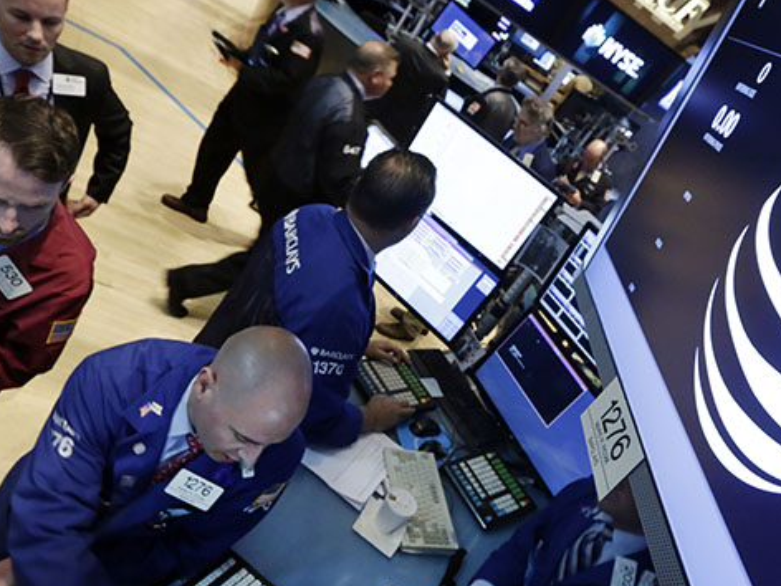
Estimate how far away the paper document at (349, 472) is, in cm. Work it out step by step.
Edge pixels: (306, 450), (367, 501)
True span ≈ 23.3 cm
Apparent span = √((367 - 306)² + (501 - 450)²) = 80 px
Focal length ≈ 650 px
Distance = focal length × true span / apparent span = 650 × 23.3 / 80 = 189.3 cm
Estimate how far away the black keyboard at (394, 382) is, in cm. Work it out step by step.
Edge pixels: (358, 374), (442, 396)
True span ≈ 30.8 cm
Apparent span = √((442 - 358)² + (396 - 374)²) = 87 px
Distance = focal length × true span / apparent span = 650 × 30.8 / 87 = 230.1 cm
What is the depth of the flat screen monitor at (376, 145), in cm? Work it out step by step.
Edge pixels: (361, 165), (394, 142)
True span ≈ 18.6 cm
Apparent span = √((394 - 361)² + (165 - 142)²) = 40 px
Distance = focal length × true span / apparent span = 650 × 18.6 / 40 = 302.3 cm
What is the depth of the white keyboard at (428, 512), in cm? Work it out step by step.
Edge pixels: (406, 449), (432, 554)
True span ≈ 31.8 cm
Apparent span = √((432 - 406)² + (554 - 449)²) = 108 px
Distance = focal length × true span / apparent span = 650 × 31.8 / 108 = 191.4 cm
